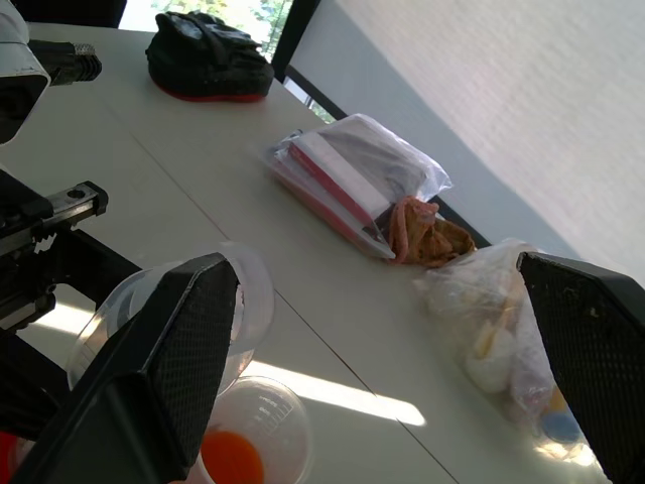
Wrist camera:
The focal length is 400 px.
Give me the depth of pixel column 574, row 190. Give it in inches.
30.6 in from the camera.
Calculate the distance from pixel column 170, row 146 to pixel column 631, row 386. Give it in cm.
Straight line: 55.5 cm.
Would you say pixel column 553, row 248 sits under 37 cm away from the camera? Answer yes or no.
no
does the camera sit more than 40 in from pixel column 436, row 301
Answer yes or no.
no
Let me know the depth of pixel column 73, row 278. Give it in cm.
Around 17.3 cm.
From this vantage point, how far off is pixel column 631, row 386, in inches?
Around 2.6 in.
